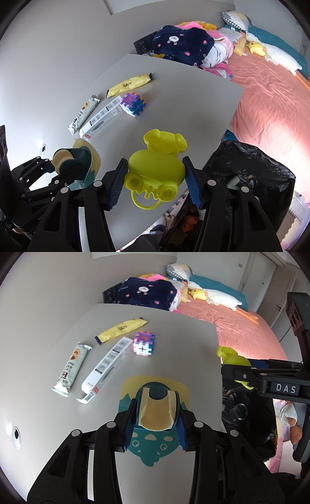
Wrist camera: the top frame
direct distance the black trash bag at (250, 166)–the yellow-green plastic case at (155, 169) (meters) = 0.375
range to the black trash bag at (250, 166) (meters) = 0.280
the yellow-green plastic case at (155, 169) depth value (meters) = 0.096
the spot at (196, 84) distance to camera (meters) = 0.280
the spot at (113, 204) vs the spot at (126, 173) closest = spot at (113, 204)
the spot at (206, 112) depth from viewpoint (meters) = 0.235
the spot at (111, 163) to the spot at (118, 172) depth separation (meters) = 0.142
